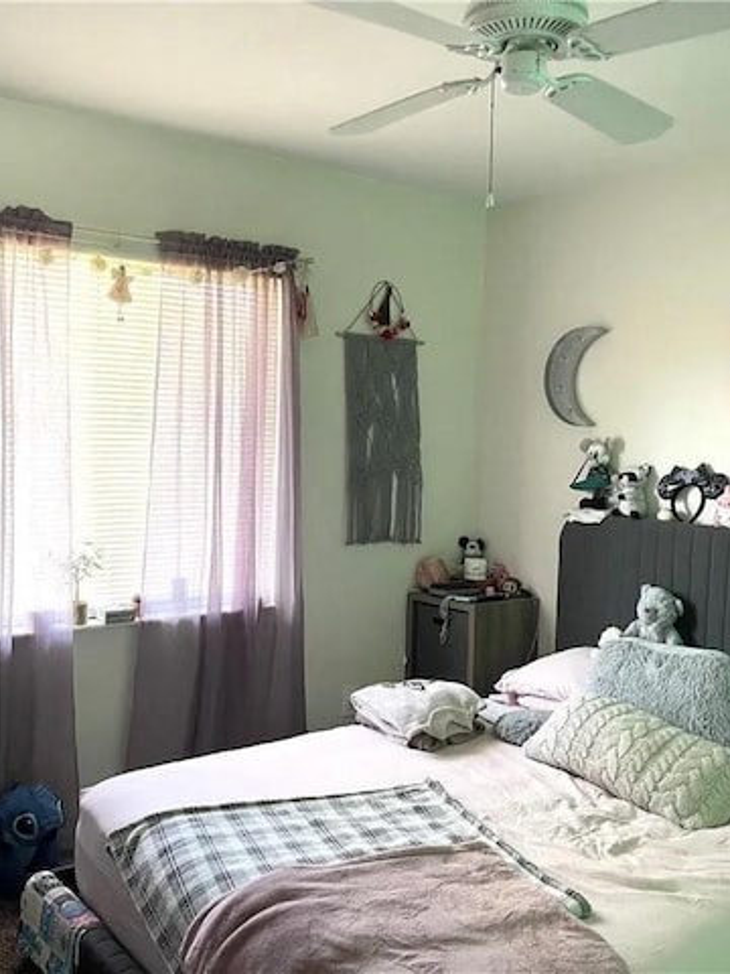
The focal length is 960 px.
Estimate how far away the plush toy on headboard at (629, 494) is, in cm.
366.4
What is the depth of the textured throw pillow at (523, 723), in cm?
309.6
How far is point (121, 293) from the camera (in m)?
3.307
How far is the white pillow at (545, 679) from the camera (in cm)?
335.0
